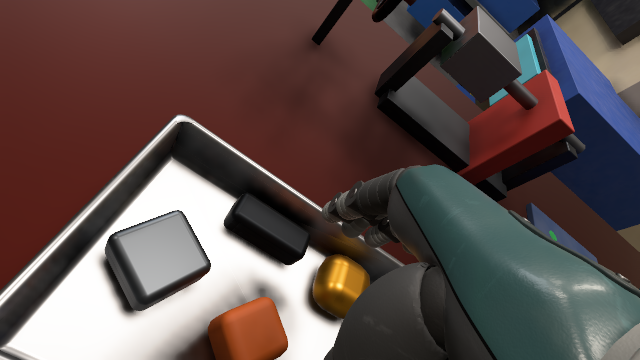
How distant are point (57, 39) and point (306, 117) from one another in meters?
0.242

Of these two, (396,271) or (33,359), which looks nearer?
(396,271)

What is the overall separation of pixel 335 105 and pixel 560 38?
4.254 ft

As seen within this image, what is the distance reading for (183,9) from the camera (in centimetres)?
38.5

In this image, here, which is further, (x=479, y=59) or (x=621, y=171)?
(x=621, y=171)

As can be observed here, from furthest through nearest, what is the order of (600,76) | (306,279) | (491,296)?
(600,76) > (306,279) > (491,296)

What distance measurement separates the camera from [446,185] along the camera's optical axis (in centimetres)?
11.7

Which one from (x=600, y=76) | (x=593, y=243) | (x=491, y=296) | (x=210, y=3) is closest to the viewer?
(x=491, y=296)

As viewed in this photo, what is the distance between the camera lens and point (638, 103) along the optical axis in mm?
1457

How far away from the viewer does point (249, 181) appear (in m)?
0.288

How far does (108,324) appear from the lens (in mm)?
213

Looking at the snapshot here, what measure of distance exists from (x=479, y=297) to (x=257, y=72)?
376 mm

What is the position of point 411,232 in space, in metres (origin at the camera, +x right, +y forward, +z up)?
(0.030, 0.113, -0.017)

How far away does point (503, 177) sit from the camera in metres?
0.577

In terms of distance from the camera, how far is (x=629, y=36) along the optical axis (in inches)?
61.19

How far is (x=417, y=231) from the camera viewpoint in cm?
11.0

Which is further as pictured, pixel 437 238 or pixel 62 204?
pixel 62 204

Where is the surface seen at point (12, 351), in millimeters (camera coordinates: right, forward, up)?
(-163, 185, -91)

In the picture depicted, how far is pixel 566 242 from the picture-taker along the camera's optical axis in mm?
634

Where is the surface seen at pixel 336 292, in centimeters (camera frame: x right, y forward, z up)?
(1.3, 27.7, -9.0)

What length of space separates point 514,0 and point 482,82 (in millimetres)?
2245

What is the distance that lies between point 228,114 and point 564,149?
0.474m

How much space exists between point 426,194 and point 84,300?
0.705ft
